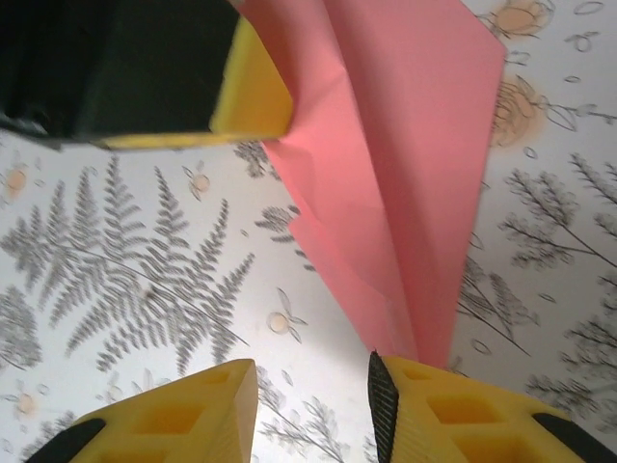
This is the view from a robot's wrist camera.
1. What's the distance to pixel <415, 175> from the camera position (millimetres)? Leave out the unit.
142
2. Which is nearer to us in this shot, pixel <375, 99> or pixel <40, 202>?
pixel <375, 99>
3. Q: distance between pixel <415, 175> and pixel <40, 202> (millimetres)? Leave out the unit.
201
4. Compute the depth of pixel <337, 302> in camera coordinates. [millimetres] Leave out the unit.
147
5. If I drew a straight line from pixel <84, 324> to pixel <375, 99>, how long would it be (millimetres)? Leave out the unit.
173
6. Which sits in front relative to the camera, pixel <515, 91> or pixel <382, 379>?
pixel <382, 379>
